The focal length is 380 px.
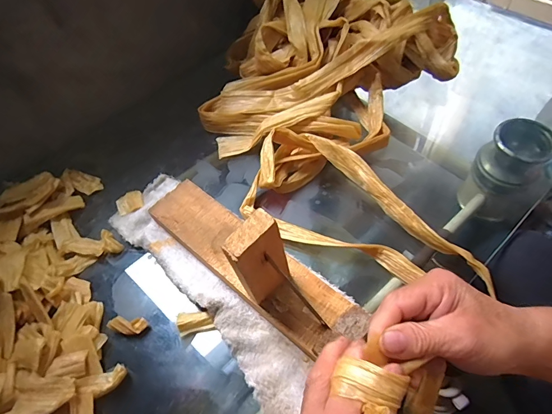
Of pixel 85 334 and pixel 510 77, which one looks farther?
pixel 510 77

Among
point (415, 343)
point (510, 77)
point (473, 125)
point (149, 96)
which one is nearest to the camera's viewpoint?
point (415, 343)

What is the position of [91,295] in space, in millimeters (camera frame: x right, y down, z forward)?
(-193, 93, 394)

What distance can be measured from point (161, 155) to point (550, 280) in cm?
46.2

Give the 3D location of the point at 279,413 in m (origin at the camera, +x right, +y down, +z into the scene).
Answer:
(0.003, 0.173, 0.317)

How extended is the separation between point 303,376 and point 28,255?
0.309 metres

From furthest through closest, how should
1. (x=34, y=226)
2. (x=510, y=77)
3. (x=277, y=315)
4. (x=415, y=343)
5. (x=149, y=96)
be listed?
(x=510, y=77), (x=149, y=96), (x=34, y=226), (x=277, y=315), (x=415, y=343)

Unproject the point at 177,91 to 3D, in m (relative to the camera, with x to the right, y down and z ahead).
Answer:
(-0.153, -0.179, 0.586)

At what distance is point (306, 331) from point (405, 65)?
0.395 meters

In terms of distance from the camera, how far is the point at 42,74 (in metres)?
0.454

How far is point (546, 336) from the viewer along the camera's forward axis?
26.6 cm

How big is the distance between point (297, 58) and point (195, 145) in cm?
18.2

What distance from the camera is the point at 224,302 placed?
1.180 feet

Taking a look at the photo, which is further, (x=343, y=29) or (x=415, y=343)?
(x=343, y=29)

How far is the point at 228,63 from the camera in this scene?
0.575 metres

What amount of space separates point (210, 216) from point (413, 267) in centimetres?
21.5

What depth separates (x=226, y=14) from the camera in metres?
0.567

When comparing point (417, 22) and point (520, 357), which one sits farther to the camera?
point (417, 22)

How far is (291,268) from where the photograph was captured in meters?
0.367

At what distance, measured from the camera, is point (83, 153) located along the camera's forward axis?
54.6cm

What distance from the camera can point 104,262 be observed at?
418 millimetres

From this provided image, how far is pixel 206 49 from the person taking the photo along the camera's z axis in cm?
57.7
